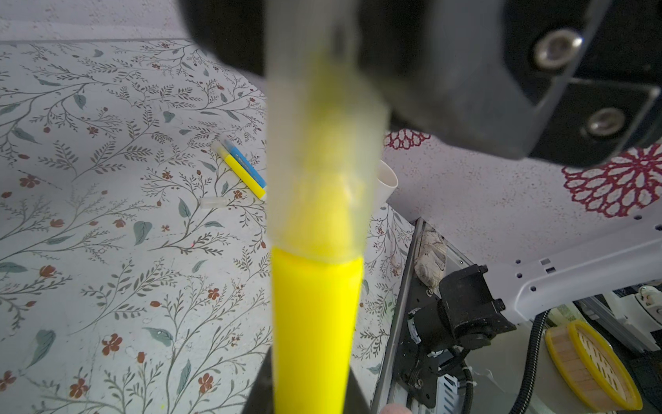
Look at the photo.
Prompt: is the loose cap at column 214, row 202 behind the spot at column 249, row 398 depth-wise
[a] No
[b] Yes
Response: b

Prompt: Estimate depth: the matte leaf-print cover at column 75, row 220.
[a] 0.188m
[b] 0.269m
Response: b

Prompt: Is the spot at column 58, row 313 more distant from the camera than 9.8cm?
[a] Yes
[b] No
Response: a

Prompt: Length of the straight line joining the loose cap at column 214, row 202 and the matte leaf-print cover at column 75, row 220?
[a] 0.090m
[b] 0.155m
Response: b

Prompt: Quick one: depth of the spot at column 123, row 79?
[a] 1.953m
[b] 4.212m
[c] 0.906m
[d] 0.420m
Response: d

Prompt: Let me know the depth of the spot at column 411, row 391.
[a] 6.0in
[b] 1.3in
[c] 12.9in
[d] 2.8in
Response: d

